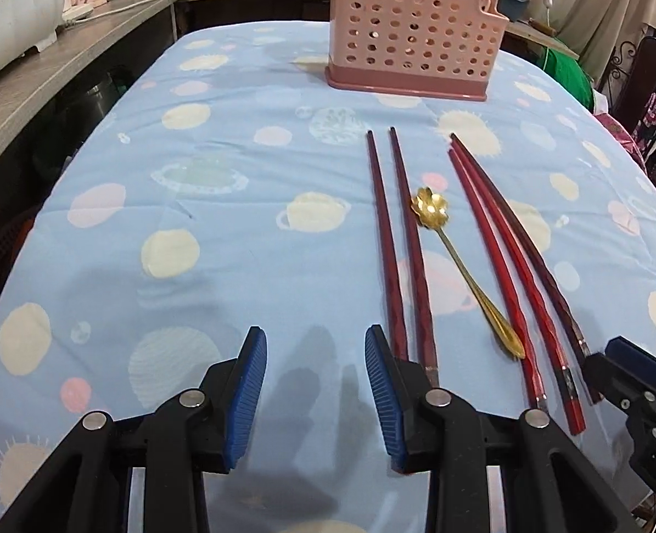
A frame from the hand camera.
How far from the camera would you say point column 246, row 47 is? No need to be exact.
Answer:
It's about 15in away.
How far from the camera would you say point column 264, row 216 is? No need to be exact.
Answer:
It's about 8in away.
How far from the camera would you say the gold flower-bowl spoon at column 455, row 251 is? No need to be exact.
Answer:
It's about 8in away.
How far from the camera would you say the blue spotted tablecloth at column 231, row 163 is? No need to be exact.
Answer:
It's about 9in away.
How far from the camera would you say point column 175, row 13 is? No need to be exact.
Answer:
It's about 22in away.
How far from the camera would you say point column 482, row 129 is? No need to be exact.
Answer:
It's about 11in away.
